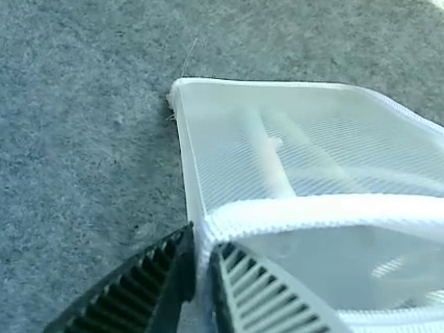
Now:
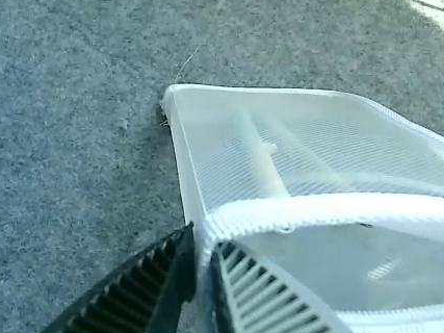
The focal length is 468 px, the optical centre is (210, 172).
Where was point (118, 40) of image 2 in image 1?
[109, 34]
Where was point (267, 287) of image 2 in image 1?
on the gripper
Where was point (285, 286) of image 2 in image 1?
on the gripper
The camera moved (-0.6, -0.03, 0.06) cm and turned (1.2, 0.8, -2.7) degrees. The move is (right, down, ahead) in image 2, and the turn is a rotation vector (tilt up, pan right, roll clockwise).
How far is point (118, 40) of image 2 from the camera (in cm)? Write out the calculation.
Same point in image 1: (109, 34)
Lens distortion: small
With the camera's turn undone = (109, 34) rotated by (-1.2, -0.8, 2.7) degrees = (109, 39)
Disparity in x = 109 - 118 = -9 px, too small to triangulate
Depth by eye ~ 32.4 cm
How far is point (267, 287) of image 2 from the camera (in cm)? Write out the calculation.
Same point in image 1: it moves with the camera, so can't triangulate
Depth by eye ~ 10.7 cm
